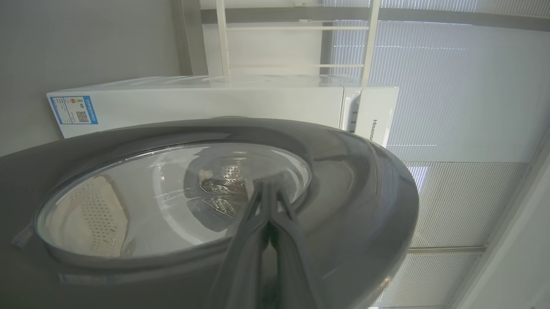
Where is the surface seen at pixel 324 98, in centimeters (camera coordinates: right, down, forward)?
(10.3, -10.8, 43.5)

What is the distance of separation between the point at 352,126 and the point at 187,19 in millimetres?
812

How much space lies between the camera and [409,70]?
3.435 ft

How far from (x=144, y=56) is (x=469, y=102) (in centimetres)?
156.6

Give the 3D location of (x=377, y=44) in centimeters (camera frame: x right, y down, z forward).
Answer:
(50.5, -51.4, 100.2)

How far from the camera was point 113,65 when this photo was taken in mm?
598

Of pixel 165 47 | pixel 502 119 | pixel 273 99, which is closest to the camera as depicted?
pixel 273 99

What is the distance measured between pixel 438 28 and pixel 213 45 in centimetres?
107.9

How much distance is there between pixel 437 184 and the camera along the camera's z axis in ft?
4.304

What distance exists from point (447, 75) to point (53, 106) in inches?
61.42

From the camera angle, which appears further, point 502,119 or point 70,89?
point 502,119

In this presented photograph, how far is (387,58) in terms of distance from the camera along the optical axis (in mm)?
1028

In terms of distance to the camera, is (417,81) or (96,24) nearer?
(96,24)

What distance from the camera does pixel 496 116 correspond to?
1.117 metres

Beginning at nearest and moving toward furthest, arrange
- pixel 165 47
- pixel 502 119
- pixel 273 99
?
pixel 273 99 → pixel 165 47 → pixel 502 119

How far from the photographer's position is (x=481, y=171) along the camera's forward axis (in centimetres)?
126.2

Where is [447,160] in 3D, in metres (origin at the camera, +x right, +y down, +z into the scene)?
(1.057, 0.067, 1.246)

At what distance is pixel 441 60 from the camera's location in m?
1.017

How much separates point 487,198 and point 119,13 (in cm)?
215.9

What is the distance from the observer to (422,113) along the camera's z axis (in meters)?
1.137

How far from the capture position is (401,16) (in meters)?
0.941

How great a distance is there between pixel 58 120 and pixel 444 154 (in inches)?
67.95
